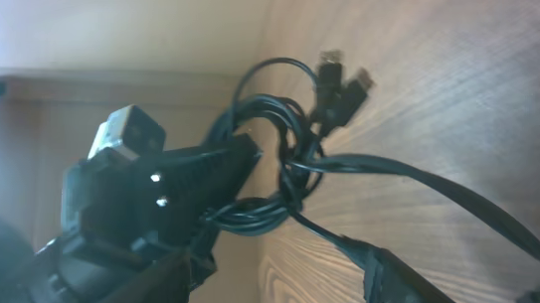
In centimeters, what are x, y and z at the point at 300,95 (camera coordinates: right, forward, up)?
(5.1, 52.0, 9.0)

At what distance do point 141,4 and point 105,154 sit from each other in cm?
62.5

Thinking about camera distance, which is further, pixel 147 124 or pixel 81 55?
pixel 81 55

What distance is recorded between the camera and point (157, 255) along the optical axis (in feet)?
0.588

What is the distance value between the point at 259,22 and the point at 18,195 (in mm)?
808

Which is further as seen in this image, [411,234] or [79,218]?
[411,234]

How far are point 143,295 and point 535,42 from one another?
20.0cm

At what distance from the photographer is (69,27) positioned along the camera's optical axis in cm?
76.8

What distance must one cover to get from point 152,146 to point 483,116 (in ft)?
0.759

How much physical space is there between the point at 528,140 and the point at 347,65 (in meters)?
0.223

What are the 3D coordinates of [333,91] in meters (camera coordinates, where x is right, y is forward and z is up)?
(0.034, 0.171, 0.032)

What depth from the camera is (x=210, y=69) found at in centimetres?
97.2

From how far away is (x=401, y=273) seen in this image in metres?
0.073

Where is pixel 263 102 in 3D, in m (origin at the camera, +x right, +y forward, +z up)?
(-0.004, 0.201, 0.030)

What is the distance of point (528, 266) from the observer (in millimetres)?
162

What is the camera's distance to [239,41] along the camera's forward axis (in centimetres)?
84.2

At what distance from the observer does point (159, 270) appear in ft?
0.247

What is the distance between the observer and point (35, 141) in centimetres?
93.1

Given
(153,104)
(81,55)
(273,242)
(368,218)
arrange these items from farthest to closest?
(153,104), (81,55), (273,242), (368,218)

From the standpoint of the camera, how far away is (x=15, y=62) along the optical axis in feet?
2.938

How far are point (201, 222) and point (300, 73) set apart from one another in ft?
1.248

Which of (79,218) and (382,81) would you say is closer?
(79,218)

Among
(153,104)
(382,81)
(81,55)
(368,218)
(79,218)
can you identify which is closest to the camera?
(79,218)
